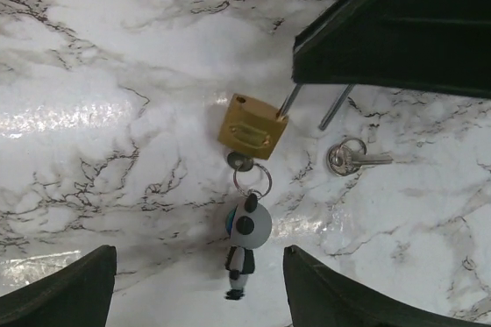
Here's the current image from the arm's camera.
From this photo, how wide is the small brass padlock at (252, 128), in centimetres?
3 cm.

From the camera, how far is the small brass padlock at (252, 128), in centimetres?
18 cm.

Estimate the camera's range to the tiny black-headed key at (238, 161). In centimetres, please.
20 cm.

